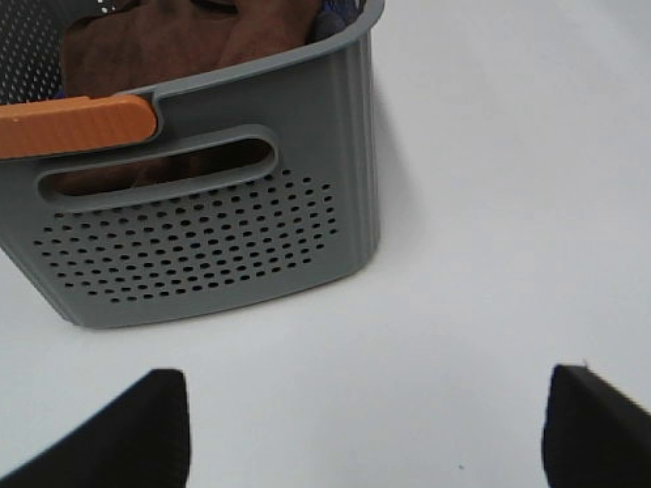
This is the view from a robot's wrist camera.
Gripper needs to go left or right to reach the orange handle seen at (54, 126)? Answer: Left.
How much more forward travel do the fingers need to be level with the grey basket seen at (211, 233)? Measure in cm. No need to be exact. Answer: 26 centimeters.
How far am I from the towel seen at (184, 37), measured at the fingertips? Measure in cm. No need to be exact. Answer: 40 centimeters.
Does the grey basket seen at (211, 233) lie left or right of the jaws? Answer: Left.
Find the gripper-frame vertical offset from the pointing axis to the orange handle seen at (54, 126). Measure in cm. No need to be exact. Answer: 2 centimeters up.
